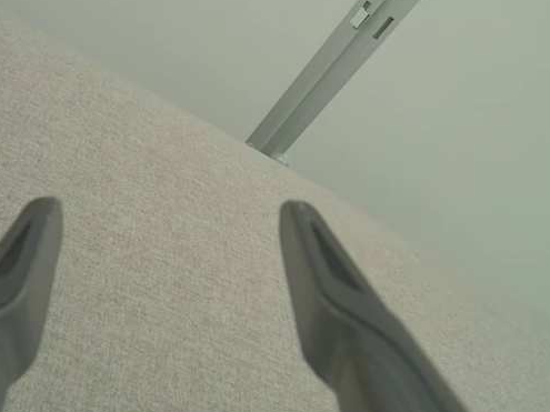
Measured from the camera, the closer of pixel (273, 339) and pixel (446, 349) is pixel (273, 339).
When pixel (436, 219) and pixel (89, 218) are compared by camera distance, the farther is pixel (436, 219).
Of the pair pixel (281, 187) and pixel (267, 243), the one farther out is pixel (281, 187).
